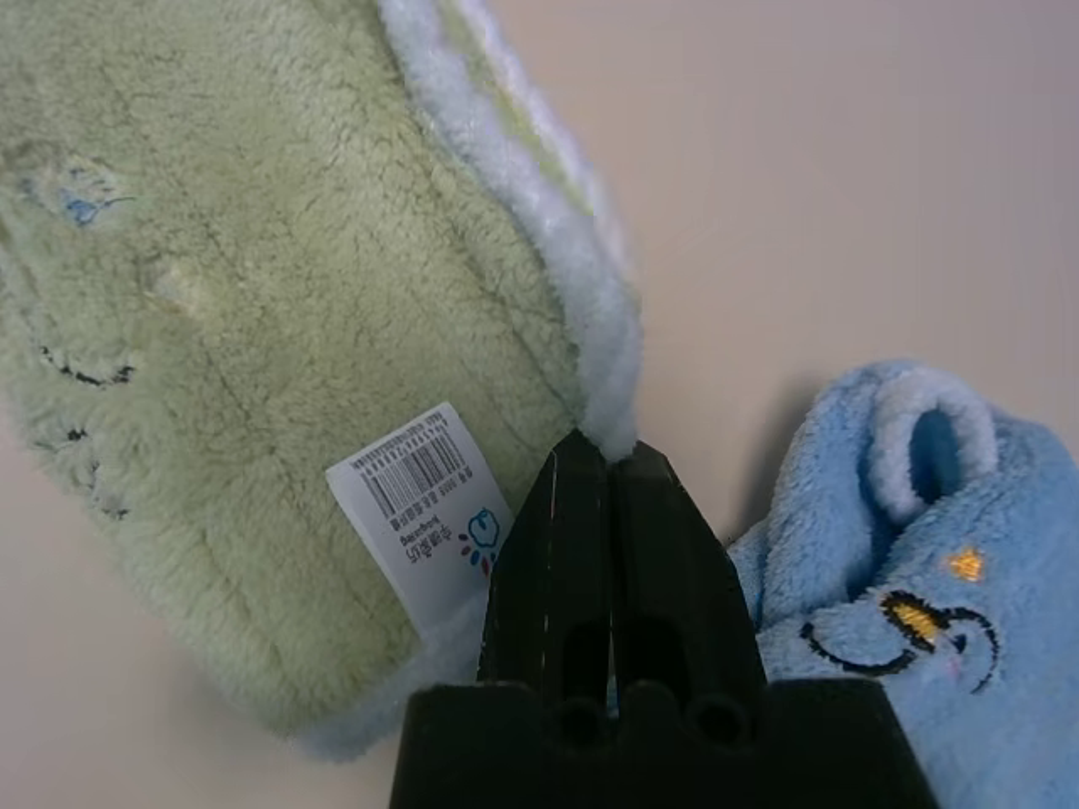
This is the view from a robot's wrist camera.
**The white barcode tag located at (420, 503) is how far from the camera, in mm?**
125mm

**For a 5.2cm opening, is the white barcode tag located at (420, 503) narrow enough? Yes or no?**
yes

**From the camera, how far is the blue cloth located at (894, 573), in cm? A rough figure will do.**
12cm

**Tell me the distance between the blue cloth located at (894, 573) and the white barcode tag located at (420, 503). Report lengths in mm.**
89mm

